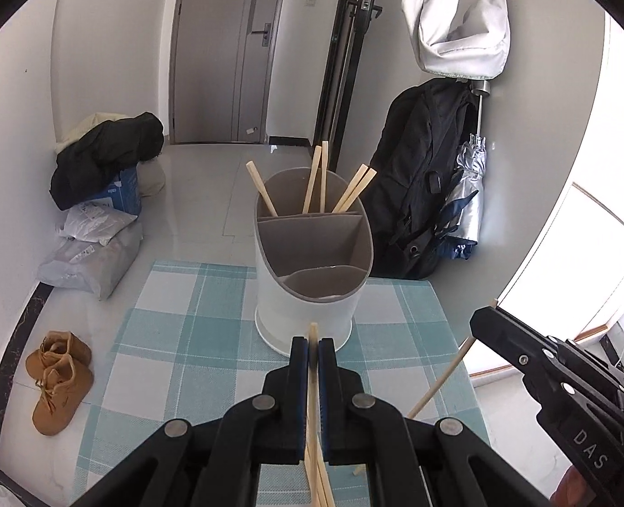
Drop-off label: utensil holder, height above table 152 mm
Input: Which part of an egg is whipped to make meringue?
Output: The egg white
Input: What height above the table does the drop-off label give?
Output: 152 mm
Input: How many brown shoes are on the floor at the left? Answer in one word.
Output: Two
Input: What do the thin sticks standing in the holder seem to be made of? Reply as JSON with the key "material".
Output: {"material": "wood or bamboo"}
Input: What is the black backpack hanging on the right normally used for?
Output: It is used for carrying belongings on your back.
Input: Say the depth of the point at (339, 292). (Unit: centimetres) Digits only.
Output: 25.7
